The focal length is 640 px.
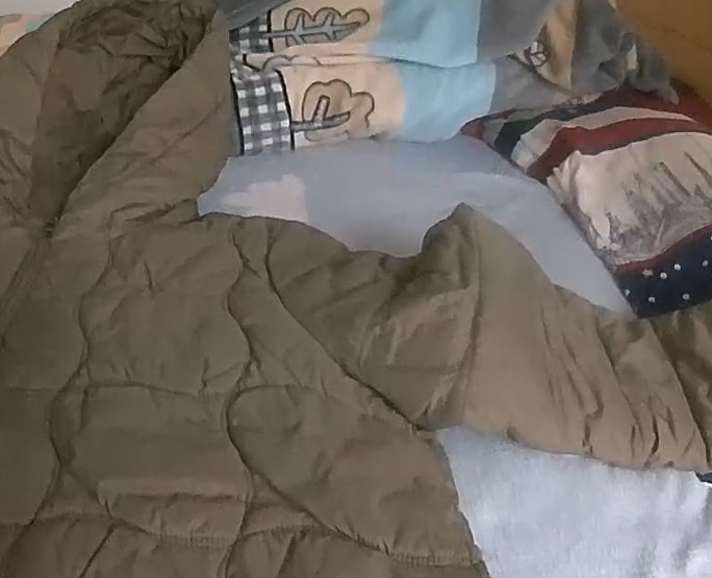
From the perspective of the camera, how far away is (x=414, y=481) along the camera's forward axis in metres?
0.304

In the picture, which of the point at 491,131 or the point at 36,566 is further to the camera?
the point at 491,131

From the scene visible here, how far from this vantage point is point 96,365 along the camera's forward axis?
0.331 metres

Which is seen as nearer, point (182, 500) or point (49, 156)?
point (182, 500)

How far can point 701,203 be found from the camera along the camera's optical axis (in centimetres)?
62.4

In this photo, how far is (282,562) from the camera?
248 mm

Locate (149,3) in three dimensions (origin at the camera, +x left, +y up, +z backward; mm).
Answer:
(180, 282, -556)

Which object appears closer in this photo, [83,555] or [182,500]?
[83,555]

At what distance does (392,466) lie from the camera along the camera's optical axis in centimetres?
30.8

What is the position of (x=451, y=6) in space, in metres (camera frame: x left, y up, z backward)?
(-0.125, 0.327, -0.694)

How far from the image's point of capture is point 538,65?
722 mm

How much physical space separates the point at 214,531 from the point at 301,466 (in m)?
0.055

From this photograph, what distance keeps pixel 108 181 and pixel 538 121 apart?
1.805 feet

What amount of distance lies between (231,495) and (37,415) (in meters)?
0.113

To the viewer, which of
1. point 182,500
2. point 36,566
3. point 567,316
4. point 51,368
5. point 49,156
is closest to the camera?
point 36,566

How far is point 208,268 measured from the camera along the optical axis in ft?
1.355

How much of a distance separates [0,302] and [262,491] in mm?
231

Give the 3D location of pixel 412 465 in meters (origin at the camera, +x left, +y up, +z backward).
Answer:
(-0.030, -0.086, -0.314)

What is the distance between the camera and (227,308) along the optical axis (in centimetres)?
37.5

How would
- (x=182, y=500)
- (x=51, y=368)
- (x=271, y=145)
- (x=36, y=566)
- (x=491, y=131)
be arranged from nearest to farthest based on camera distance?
(x=36, y=566) → (x=182, y=500) → (x=51, y=368) → (x=271, y=145) → (x=491, y=131)

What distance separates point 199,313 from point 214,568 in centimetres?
16.9

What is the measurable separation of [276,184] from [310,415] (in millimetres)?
366

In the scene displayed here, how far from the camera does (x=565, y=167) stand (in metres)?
0.727
